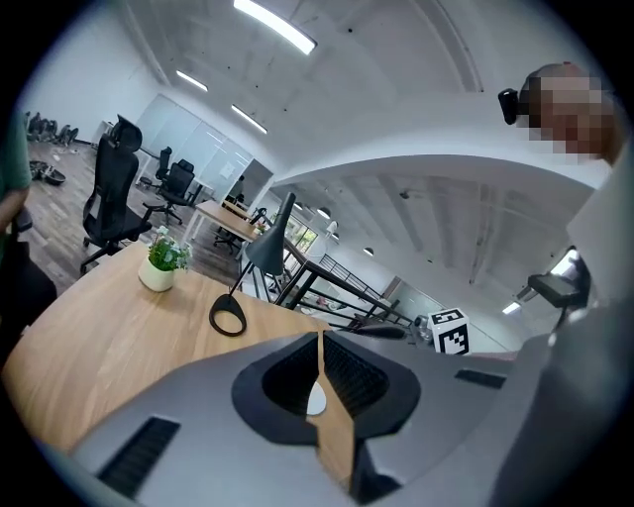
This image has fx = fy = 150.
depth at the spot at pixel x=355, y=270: 6.815 meters
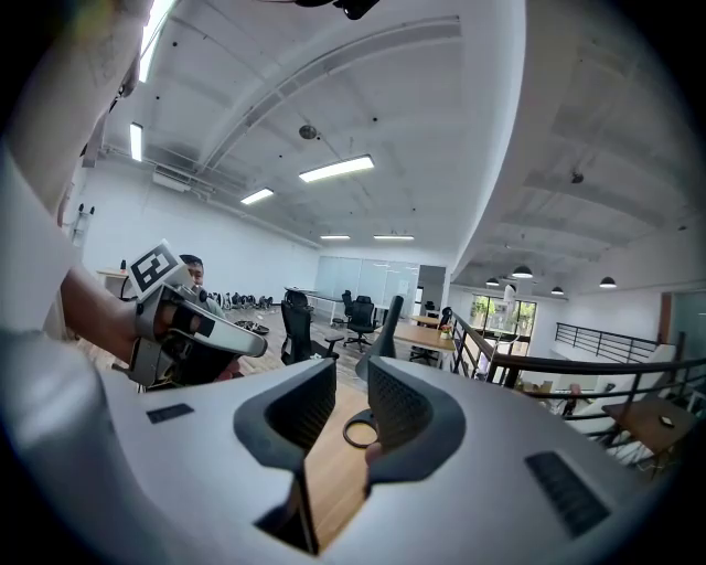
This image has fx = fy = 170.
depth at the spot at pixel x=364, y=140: 2.282 meters
